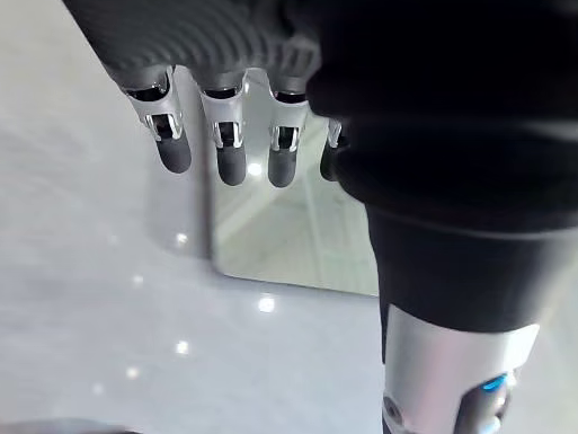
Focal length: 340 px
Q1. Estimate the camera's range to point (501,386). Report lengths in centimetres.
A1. approximately 6.5 centimetres

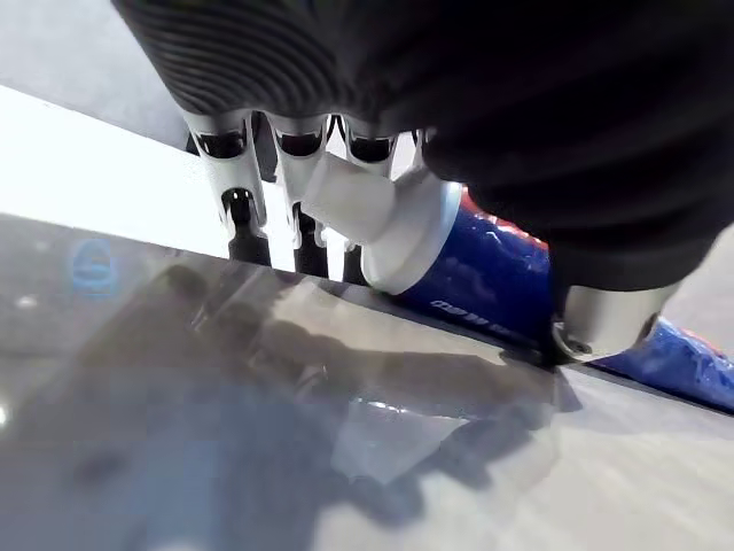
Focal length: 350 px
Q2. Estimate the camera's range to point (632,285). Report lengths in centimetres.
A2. approximately 7.3 centimetres

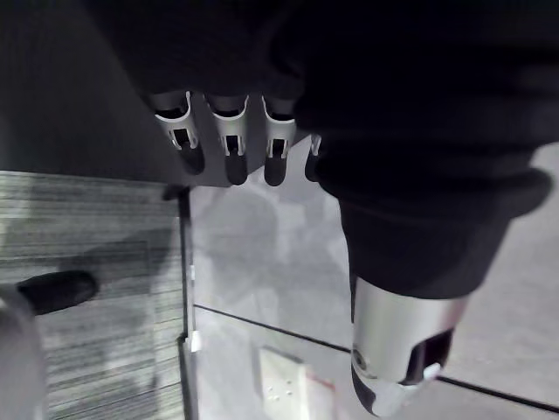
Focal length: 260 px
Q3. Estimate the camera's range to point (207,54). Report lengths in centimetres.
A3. approximately 6.1 centimetres

